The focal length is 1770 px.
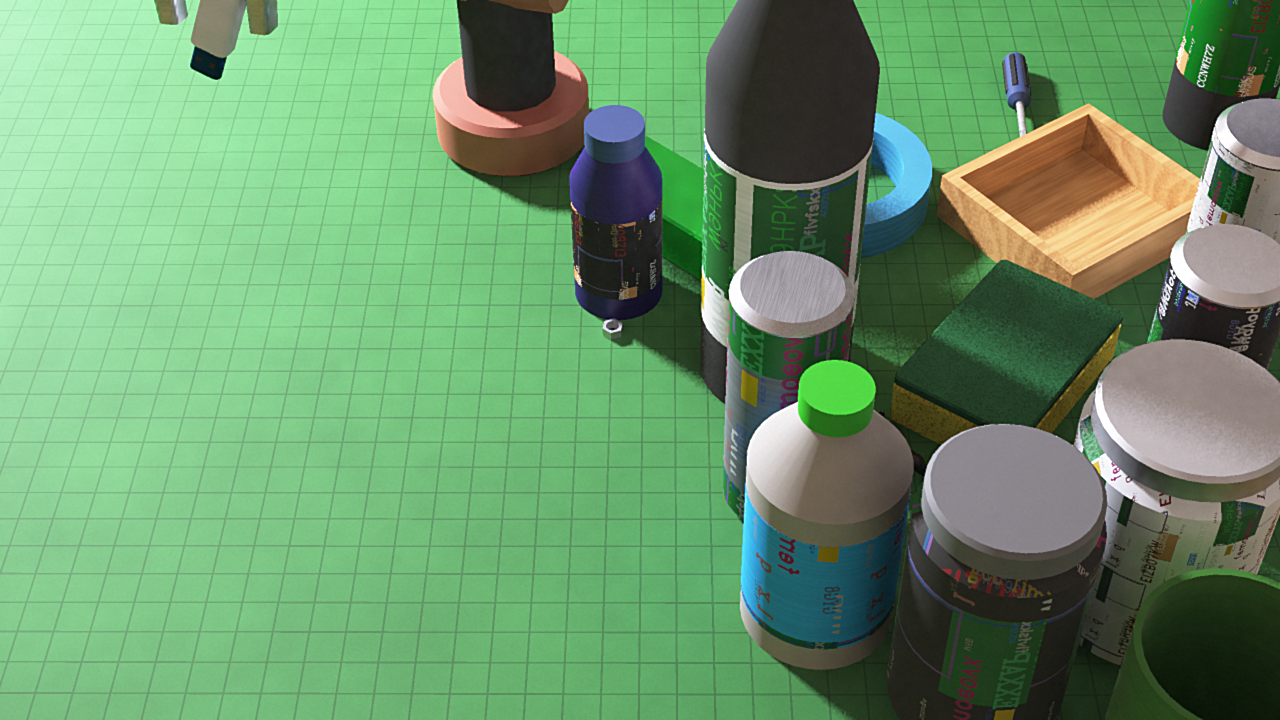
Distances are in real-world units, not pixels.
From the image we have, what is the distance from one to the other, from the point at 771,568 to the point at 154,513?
0.303m

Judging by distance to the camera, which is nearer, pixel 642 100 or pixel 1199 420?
pixel 1199 420

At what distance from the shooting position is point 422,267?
3.156 ft

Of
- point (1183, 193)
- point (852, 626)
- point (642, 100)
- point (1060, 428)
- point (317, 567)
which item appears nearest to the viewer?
point (852, 626)

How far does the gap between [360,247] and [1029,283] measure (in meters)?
0.360

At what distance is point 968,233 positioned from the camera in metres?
0.970

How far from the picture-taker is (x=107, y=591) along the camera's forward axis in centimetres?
80.8

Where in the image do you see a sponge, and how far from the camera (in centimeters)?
(1006,357), 86.3 centimeters

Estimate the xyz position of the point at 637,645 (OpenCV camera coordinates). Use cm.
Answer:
(-0.1, 12.6, 78.3)

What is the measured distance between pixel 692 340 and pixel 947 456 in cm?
26.3

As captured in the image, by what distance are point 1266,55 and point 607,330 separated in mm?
398

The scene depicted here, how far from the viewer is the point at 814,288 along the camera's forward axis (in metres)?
0.749

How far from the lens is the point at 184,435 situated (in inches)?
34.47

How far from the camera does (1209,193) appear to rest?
0.842m

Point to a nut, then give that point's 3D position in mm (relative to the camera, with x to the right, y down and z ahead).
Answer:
(612,324), at (-14, -19, 925)

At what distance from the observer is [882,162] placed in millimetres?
1012

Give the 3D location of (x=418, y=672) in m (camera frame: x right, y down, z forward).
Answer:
(-0.097, 0.137, 0.774)

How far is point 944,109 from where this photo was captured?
3.467 ft

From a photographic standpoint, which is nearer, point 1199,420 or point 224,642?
point 1199,420
